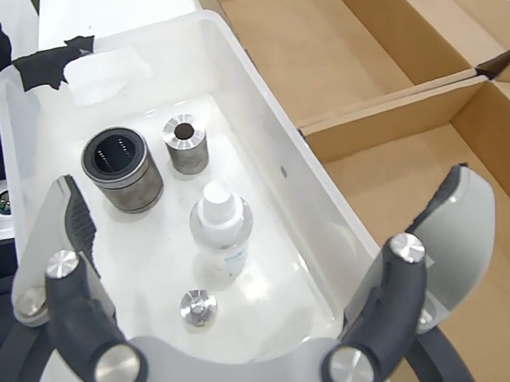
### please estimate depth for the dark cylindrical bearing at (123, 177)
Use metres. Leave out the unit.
0.233

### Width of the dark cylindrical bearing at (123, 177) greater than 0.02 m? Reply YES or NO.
YES

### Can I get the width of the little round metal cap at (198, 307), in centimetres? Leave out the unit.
2.5

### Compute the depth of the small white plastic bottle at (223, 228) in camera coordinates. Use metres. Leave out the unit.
0.171

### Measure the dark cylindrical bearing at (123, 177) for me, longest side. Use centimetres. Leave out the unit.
7.8

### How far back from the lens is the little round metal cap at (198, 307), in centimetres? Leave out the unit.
20.9

